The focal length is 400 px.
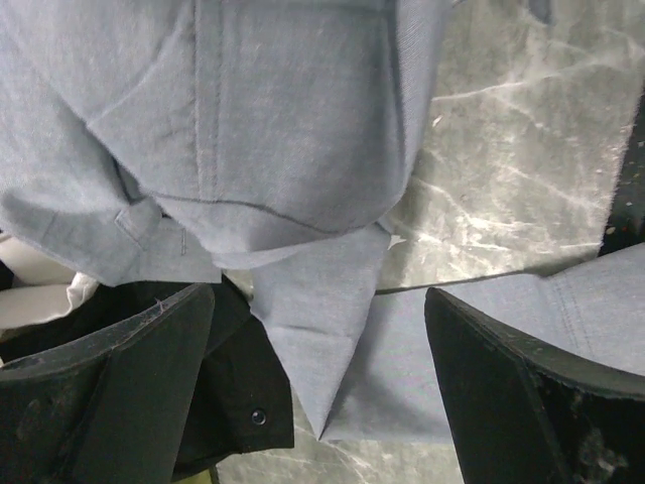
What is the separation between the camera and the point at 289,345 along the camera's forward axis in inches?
10.33

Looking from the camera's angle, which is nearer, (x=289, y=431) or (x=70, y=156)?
(x=70, y=156)

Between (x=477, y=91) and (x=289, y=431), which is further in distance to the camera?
(x=289, y=431)

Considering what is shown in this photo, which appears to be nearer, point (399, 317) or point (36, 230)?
point (36, 230)

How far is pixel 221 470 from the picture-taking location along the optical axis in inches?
14.99

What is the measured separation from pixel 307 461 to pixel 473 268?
0.742 feet

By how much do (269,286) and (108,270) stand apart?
9.5 centimetres

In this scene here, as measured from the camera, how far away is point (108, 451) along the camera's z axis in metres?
0.080

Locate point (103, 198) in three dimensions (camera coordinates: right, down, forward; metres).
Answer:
(-0.100, -0.021, 0.180)

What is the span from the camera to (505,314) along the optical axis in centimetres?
22.9

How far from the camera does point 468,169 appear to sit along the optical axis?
21.1 cm

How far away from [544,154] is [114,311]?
290 mm

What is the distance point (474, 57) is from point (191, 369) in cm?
18.8

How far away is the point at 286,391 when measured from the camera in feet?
1.024

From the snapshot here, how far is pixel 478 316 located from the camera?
11.3cm

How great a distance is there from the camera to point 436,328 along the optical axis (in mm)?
138

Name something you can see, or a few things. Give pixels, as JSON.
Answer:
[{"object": "shirt", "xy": [301, 122]}]

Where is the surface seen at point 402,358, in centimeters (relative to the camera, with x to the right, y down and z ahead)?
(5.5, 7.6, 26.4)
